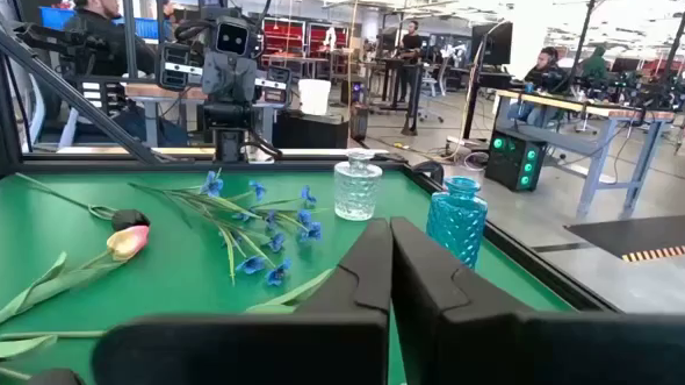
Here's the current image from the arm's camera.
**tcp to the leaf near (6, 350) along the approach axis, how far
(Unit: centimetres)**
approximately 12.2 cm

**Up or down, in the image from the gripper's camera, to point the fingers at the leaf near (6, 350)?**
down

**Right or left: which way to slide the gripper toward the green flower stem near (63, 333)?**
left

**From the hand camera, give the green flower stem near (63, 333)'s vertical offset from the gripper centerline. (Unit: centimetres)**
17.3 cm down

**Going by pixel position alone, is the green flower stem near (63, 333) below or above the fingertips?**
below

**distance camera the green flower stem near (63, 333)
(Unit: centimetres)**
approximately 30.7 cm

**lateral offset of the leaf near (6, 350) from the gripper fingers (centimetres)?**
26.8 cm left

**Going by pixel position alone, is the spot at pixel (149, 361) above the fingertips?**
no

